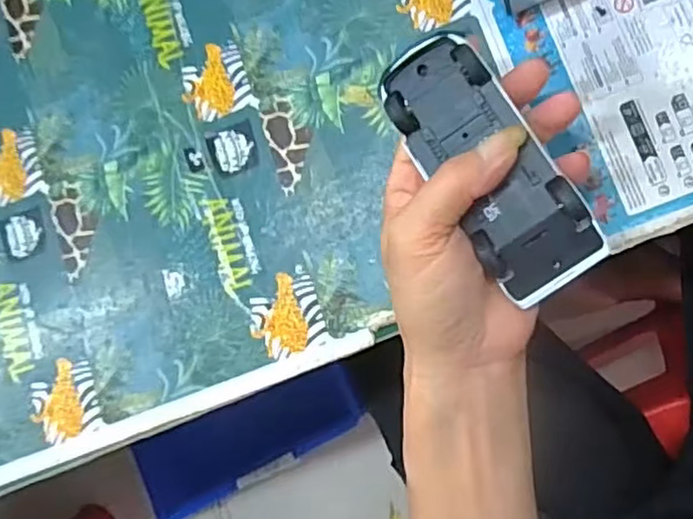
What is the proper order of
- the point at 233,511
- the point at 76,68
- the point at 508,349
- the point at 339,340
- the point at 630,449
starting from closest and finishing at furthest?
the point at 508,349 < the point at 339,340 < the point at 76,68 < the point at 630,449 < the point at 233,511

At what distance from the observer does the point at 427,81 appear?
11.37 inches

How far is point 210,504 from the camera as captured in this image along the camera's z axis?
1212mm

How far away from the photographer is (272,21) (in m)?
0.384

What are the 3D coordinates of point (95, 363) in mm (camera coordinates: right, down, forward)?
(-139, 54, 426)

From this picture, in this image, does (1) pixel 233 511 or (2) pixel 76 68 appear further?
(1) pixel 233 511

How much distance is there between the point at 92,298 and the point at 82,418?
6.8cm

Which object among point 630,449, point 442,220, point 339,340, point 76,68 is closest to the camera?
point 442,220

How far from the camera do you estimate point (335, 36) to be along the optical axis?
0.369m

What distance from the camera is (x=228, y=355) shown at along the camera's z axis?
1.306 ft

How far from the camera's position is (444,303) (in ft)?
0.905

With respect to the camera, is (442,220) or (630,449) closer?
(442,220)

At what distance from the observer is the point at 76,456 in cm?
43.3

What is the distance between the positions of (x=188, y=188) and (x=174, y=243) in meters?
0.033

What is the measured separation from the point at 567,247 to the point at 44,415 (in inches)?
12.73

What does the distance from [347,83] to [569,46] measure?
0.129 m

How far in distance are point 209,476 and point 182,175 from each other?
87.0 cm

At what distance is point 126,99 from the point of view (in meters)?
0.416

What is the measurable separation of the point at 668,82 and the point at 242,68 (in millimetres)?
248

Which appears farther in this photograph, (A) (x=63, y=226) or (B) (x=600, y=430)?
(B) (x=600, y=430)

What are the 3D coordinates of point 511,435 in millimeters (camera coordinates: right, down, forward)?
(80, 81, 314)

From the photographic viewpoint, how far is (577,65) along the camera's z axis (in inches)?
12.76

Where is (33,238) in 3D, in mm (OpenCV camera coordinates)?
(-183, -19, 437)
